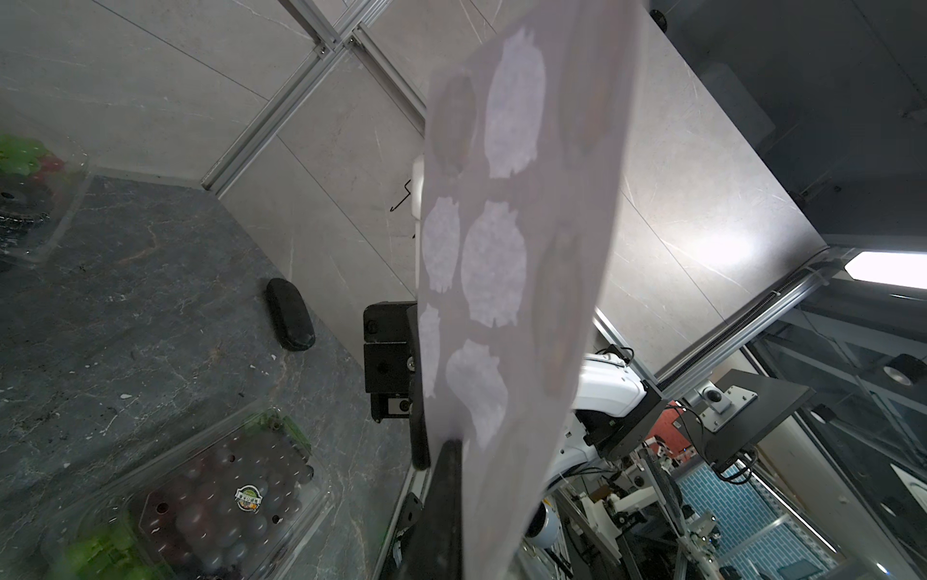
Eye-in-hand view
The lateral shift required before the jaws line up with the round sticker at (249, 496) is 20.4 centimeters left.
The round sticker at (249, 496) lies ahead of the gripper tips, along the gripper axis, by 12.6 centimeters.
For the fingers to point right at the round sticker at (249, 496), the wrist-cam view says move down.
